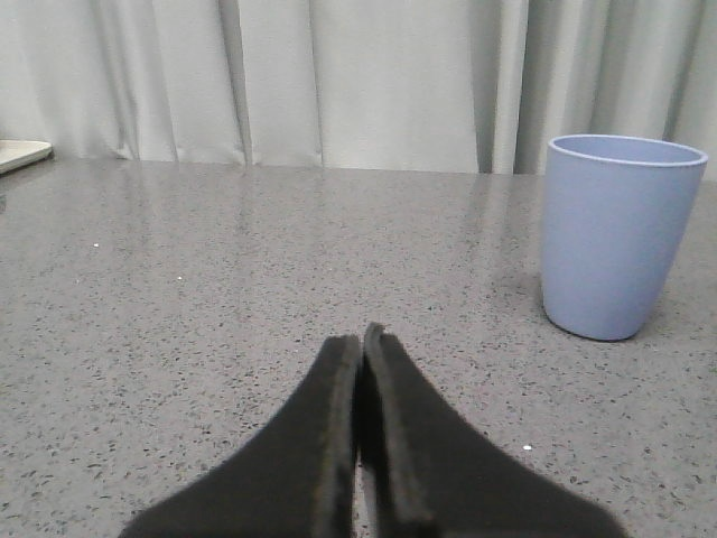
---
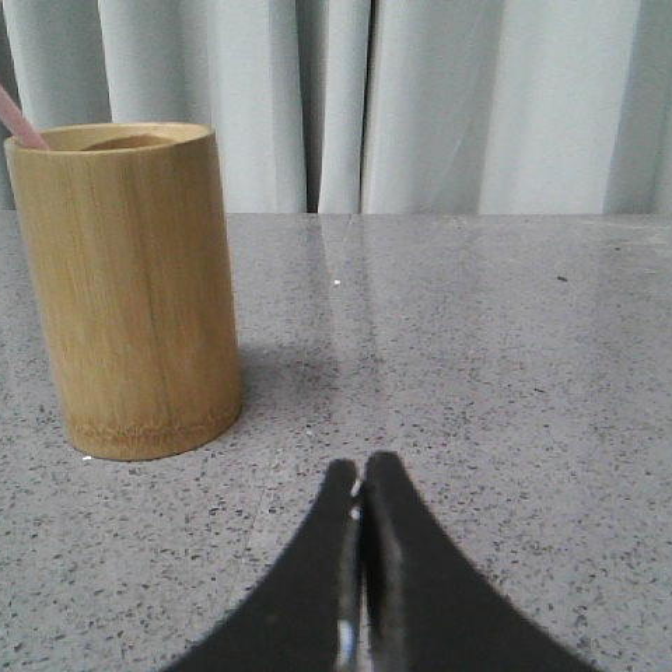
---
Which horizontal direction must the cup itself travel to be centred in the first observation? Left.
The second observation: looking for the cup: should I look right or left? Left.
